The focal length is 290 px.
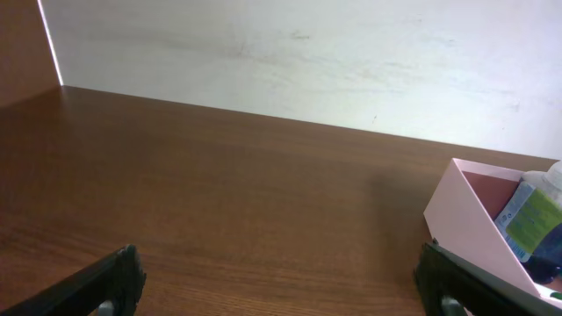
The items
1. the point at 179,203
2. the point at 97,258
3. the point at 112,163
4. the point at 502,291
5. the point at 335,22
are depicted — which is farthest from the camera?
the point at 335,22

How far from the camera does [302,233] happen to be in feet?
1.107

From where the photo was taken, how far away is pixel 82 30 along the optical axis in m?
0.575

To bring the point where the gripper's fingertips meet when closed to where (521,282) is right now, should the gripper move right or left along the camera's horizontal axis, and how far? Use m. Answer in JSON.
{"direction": "right", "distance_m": 0.167}

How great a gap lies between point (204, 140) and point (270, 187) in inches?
6.67

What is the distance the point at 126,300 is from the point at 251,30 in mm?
545

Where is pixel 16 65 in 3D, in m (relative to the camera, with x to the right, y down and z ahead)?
(-0.496, -0.174, 0.528)

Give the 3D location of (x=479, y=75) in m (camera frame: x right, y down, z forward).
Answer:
(0.385, -0.162, 0.548)

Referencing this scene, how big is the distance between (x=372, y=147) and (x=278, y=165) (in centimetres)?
21.1

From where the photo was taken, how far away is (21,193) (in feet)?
1.103

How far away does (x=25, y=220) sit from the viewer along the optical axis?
0.993 feet

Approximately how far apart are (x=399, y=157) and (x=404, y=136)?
0.110 meters

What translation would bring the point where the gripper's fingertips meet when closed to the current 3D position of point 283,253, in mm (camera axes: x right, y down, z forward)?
(3, 69, 214)

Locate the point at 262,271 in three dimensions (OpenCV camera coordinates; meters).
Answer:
(-0.020, 0.114, 0.286)

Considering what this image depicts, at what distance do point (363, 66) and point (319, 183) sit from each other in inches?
10.90

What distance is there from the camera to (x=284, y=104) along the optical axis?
616mm

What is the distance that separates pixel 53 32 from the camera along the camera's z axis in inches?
22.95

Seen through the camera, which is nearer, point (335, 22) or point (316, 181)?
point (316, 181)

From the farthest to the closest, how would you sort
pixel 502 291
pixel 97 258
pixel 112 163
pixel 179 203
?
pixel 112 163 → pixel 179 203 → pixel 97 258 → pixel 502 291

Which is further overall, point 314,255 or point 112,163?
point 112,163

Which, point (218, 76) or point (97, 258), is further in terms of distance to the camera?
point (218, 76)

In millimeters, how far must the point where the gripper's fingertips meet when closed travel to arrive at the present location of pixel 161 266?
227

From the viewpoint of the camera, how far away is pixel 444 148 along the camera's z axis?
0.594m

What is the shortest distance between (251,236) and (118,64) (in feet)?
1.673

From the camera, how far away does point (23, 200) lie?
327 mm

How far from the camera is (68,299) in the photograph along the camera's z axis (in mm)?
63

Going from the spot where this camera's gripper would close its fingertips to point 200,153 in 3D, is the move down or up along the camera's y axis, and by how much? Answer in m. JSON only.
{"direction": "up", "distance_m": 0.042}
